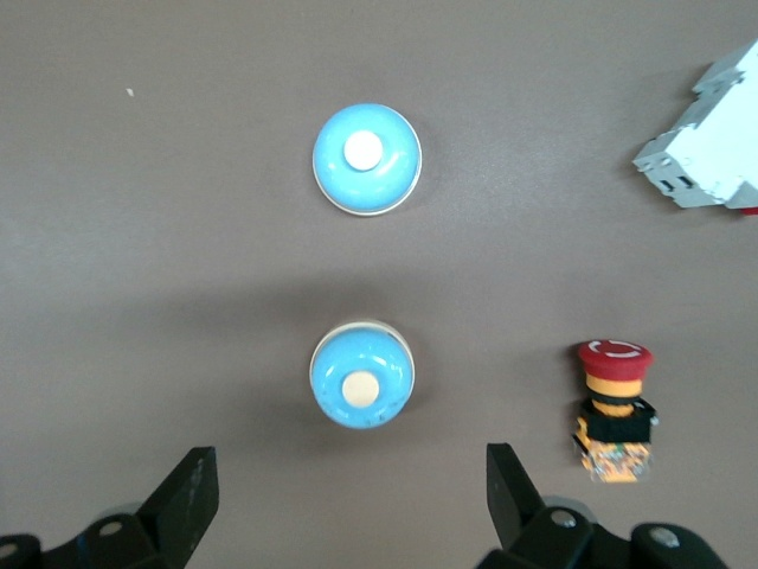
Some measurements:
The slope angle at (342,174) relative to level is 26°.
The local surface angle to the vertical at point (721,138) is 89°.
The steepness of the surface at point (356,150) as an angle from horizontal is 2°.
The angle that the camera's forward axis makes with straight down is 6°.
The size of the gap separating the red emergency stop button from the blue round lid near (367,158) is 13.4 cm.
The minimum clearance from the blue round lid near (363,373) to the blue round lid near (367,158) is 6.3 cm.
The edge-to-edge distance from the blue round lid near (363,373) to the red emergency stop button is 9.7 cm.
